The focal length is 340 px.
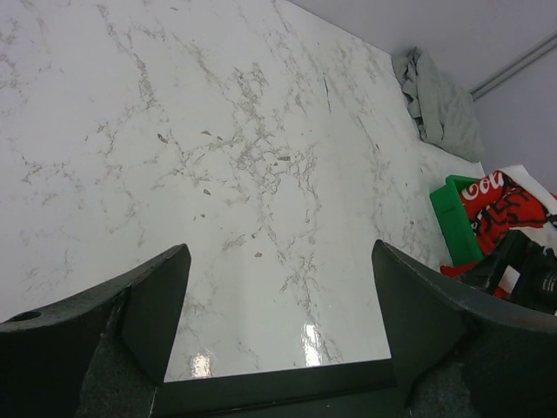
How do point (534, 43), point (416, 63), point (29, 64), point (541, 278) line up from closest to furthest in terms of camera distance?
point (29, 64) < point (541, 278) < point (416, 63) < point (534, 43)

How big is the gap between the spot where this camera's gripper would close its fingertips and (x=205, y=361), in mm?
267

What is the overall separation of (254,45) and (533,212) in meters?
0.582

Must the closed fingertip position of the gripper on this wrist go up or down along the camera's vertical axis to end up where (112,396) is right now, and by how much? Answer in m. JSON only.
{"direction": "down", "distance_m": 0.027}

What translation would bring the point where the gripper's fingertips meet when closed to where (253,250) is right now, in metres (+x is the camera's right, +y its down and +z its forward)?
(-0.037, 0.033, 0.292)

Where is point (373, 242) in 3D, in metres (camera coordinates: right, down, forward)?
(0.150, 0.053, 0.565)

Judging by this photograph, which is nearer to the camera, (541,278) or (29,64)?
(29,64)

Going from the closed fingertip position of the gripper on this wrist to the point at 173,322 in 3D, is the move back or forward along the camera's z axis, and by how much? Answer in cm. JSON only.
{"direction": "back", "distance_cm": 2.2}

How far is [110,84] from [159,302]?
40.6cm

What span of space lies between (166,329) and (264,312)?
30.9 centimetres

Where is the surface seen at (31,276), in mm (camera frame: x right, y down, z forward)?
(-231, 61, 310)

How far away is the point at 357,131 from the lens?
0.662 meters

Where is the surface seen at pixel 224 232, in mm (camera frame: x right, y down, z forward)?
(-73, 27, 430)

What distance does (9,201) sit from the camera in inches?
12.71

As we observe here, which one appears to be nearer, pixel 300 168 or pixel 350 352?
pixel 350 352

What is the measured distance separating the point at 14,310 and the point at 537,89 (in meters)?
1.140

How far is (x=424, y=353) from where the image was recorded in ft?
0.311

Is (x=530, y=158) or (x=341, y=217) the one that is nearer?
(x=341, y=217)

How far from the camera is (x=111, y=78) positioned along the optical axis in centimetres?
42.9

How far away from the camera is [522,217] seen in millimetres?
610

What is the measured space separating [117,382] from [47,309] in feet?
0.081

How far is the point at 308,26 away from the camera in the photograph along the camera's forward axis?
717mm

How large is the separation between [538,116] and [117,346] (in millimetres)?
1079

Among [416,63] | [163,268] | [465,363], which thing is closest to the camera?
[465,363]

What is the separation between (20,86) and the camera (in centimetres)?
36.8

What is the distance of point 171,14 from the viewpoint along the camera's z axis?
52.6cm

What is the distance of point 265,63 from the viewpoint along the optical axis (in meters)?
0.597
